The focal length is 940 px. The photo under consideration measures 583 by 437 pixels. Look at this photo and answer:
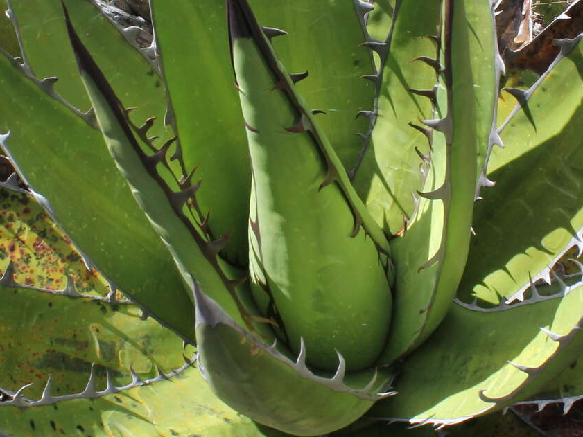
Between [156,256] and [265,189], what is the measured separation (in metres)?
0.27

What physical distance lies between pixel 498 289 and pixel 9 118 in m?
0.76

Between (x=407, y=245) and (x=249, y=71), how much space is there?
446 mm

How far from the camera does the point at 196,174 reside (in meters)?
1.46

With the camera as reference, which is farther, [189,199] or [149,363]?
[149,363]

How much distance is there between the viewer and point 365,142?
1.53 metres

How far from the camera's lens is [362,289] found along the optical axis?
137 centimetres

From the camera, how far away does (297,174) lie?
122 cm

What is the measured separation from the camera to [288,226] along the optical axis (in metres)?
1.27

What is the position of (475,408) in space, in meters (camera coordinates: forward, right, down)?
(1.23, 0.24, 0.25)

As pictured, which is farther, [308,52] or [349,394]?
[308,52]

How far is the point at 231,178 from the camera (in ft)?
4.93

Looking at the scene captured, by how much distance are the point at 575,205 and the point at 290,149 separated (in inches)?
18.5

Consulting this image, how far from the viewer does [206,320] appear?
3.26 ft

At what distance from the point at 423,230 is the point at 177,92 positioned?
42 centimetres

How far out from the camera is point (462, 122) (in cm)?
116

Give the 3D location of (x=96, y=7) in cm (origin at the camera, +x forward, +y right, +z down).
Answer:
(148, -31, -33)

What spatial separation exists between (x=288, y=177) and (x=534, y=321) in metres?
0.38

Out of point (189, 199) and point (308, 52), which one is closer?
point (189, 199)

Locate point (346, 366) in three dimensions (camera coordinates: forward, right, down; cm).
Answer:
(145, 8, 22)

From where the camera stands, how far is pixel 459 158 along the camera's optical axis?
3.92ft
